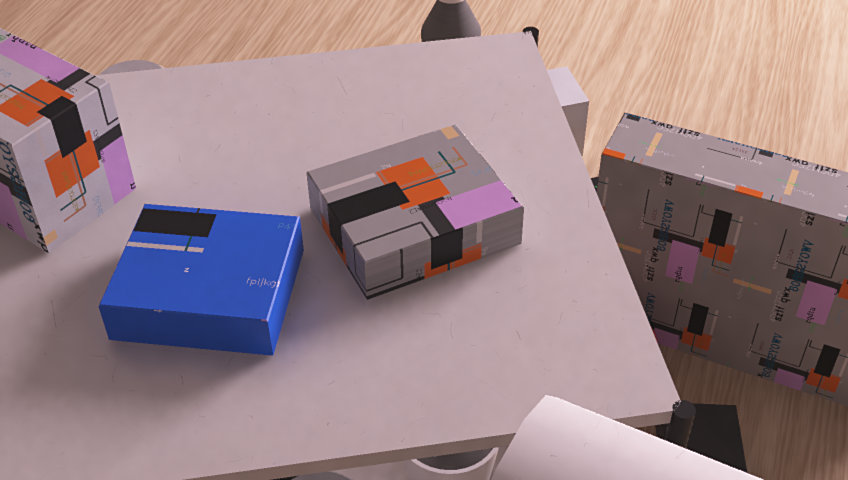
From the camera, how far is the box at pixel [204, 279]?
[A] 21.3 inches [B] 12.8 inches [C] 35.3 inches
A
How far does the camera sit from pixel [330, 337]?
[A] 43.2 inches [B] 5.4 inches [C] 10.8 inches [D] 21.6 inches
D
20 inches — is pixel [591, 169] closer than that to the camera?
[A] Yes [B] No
B
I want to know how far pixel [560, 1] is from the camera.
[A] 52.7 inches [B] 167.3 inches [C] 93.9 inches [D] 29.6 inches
A
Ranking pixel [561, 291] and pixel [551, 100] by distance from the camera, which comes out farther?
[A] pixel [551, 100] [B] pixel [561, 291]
A
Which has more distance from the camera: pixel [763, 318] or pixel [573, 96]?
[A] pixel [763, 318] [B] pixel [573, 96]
B
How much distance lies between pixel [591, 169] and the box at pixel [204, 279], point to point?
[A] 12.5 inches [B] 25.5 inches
B
